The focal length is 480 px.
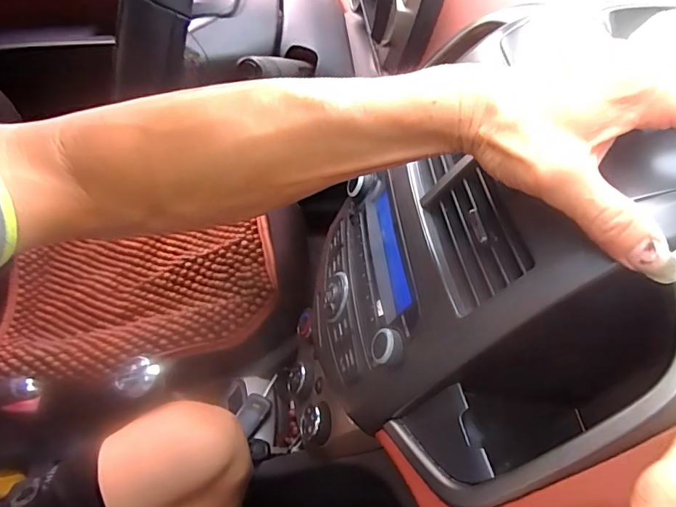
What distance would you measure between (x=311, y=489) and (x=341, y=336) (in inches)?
10.87

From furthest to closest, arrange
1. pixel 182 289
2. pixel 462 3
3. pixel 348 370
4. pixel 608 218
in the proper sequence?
pixel 182 289, pixel 462 3, pixel 348 370, pixel 608 218

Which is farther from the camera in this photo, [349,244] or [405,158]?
[349,244]

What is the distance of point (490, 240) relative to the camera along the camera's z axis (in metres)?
0.29

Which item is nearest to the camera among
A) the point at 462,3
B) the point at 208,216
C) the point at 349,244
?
the point at 208,216

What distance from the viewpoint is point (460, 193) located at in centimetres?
33.3

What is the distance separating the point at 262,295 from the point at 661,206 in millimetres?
541

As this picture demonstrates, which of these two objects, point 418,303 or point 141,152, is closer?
point 141,152

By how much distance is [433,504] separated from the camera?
0.961ft

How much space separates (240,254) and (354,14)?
1.201 ft

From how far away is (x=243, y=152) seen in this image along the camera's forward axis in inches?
10.77

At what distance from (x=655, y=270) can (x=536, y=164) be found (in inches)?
2.92

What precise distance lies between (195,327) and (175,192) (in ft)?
1.32

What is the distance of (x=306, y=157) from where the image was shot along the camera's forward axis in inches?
10.91

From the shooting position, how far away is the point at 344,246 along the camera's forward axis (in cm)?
44.7

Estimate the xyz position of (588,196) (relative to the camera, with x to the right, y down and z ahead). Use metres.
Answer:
(0.115, -0.025, 0.216)

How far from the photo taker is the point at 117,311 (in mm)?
767

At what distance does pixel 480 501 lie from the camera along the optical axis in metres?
0.26

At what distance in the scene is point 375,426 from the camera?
352 mm

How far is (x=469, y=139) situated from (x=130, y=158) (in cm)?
18.5

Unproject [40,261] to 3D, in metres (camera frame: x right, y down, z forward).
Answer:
(-0.520, 0.019, 0.877)

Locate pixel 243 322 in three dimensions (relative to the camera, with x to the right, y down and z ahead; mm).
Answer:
(-129, 98, 659)

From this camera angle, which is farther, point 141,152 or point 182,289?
point 182,289
